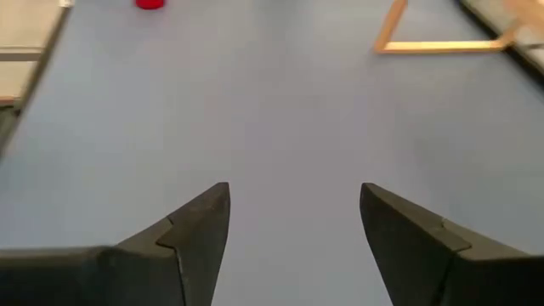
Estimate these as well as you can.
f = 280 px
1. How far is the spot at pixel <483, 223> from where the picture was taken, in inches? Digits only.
11.4
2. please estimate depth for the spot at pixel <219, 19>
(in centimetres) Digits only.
45.8
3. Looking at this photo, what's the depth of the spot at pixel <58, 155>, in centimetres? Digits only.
28.2
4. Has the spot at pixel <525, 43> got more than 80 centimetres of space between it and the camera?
no
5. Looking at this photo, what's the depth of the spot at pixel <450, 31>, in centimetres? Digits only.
52.0
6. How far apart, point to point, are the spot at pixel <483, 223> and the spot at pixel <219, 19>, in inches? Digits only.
18.0
